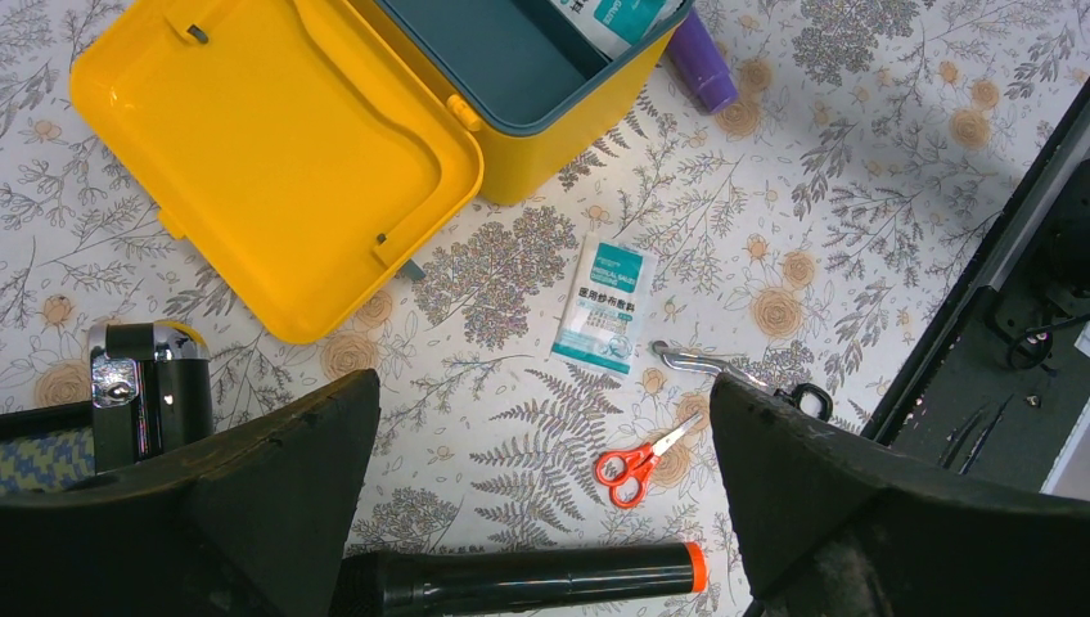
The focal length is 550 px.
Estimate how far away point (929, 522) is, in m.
0.062
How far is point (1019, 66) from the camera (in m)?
0.508
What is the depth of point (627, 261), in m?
0.425
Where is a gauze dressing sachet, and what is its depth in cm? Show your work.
Position in the image: (615, 273)
Edge pixels: (588, 366), (624, 248)
Apparent size = sqrt((624 - 588)^2 + (366 - 248)^2) = 123 px
True size: about 9.5 cm
Depth = focal length * true size / apparent size = 550 * 9.5 / 123 = 42.5 cm
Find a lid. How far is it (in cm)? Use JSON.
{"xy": [305, 161], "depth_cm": 33.0}
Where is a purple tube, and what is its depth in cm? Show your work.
Position in the image: (690, 48)
Edge pixels: (682, 74), (719, 52)
Apparent size = sqrt((719 - 682)^2 + (74 - 52)^2) = 43 px
True size: about 3.3 cm
Depth = focal length * true size / apparent size = 550 * 3.3 / 43 = 42.2 cm
